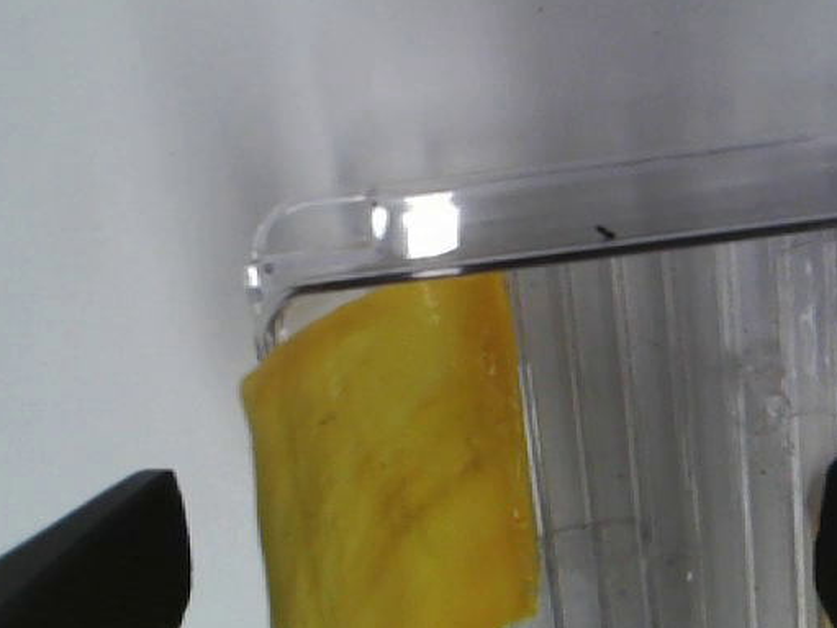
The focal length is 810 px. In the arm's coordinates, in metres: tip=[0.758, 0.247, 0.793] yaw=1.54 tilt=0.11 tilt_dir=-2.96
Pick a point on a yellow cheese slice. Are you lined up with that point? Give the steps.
Yellow cheese slice: at (387, 420)
Spot straight below the gripper: (504, 394)
Error right in the image ≈ -0.022 m
Error up in the image ≈ 0.000 m
Image right, in the arm's axes = (cos(yaw), sin(yaw)) = (cos(1.54), sin(1.54)) = (0.031, 1.000)
Image up, in the arm's axes = (-sin(yaw), cos(yaw)) = (-1.000, 0.031)
Move = error right × image right + error up × image up = -0.022 × (0.031, 1.000) + 0.000 × (-1.000, 0.031) = (-0.001, -0.022) m
New position = tip + move = (0.758, 0.247) + (-0.001, -0.022) = (0.757, 0.225) m
Length of the move = √((-0.001)² + (-0.022)²) = 0.022 m
Lined up (within 0.02 m)? 0.022 ≥ 0.02, so no
